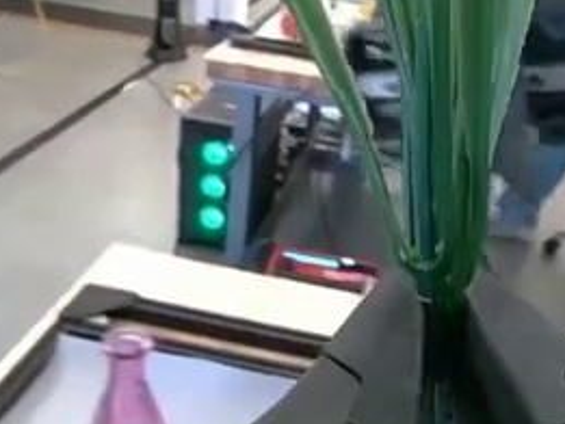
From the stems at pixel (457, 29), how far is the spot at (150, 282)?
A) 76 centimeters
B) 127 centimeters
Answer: A)
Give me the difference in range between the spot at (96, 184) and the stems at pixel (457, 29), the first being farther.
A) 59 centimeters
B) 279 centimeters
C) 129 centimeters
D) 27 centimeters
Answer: B)
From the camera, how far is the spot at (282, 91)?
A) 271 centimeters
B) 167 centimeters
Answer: B)
